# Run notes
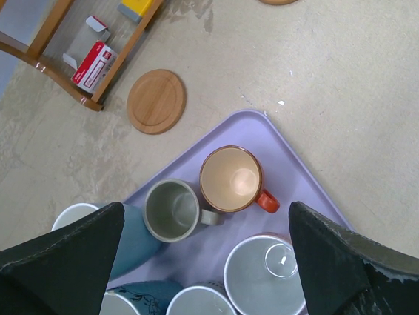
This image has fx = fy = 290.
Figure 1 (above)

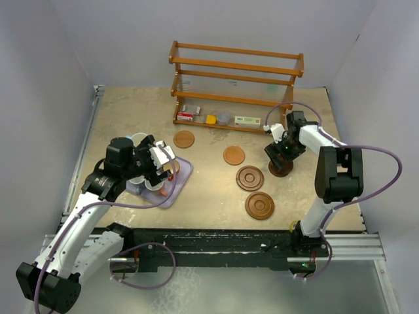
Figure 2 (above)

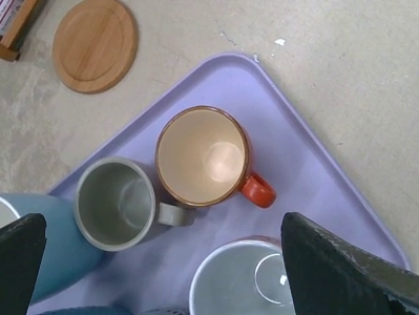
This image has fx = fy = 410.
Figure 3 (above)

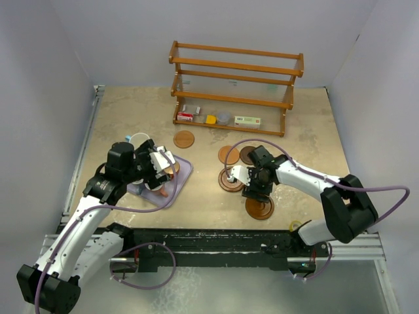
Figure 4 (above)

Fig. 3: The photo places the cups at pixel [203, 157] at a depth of 12 inches.
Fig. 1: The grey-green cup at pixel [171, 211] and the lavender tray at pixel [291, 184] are 6 inches apart.
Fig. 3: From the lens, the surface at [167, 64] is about 14 inches away.
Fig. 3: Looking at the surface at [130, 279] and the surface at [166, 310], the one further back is the surface at [130, 279].
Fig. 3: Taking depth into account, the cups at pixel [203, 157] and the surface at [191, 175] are 1 inch apart.
